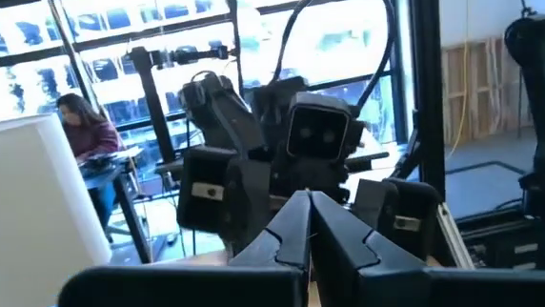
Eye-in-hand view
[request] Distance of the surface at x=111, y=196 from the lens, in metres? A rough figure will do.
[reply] ~2.00 m
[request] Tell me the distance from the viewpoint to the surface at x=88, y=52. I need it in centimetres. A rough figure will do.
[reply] ~296 cm
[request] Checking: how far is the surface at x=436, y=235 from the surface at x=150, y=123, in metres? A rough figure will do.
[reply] ~3.05 m
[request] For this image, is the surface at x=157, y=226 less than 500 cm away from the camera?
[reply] Yes
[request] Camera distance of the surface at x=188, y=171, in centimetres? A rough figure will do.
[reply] ~23 cm
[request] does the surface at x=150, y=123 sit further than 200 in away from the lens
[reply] No
